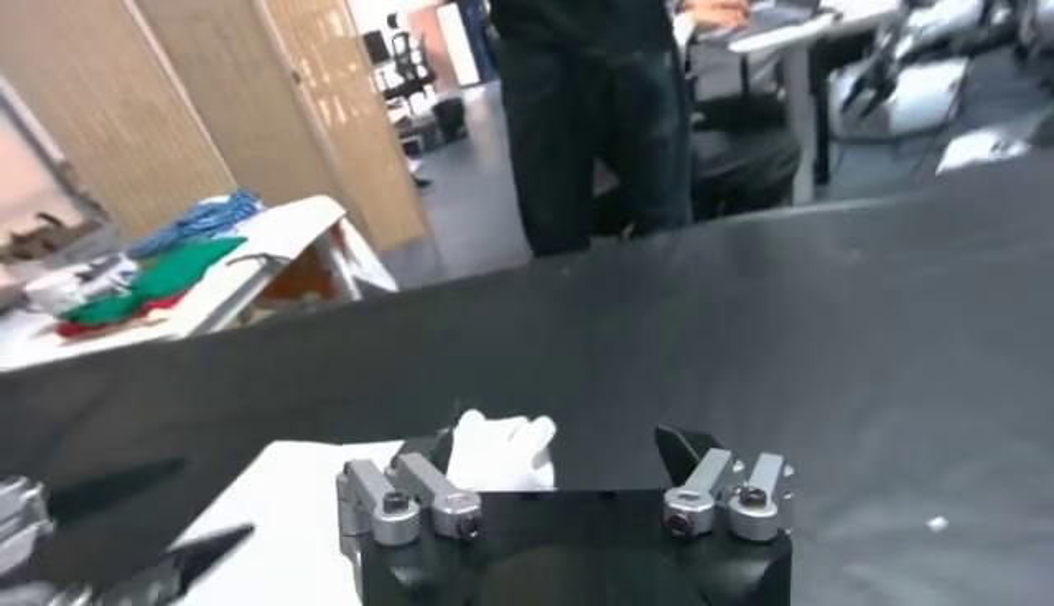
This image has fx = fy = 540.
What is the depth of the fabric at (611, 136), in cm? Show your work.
True size ≈ 35.3 cm
Endpoints: (511, 151), (688, 126)
Apparent size = √((688 − 511)² + (151 − 126)²) = 179 px
Distance = focal length × true size / apparent size = 540 × 35.3 / 179 = 106.5 cm
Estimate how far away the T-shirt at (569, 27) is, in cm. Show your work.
True size ≈ 31.8 cm
Endpoints: (496, 27), (671, 27)
Apparent size = 671 − 496 = 175 px
Distance = focal length × true size / apparent size = 540 × 31.8 / 175 = 98.1 cm
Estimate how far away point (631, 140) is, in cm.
106.6
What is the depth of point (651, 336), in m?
0.481
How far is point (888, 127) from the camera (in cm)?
232.9
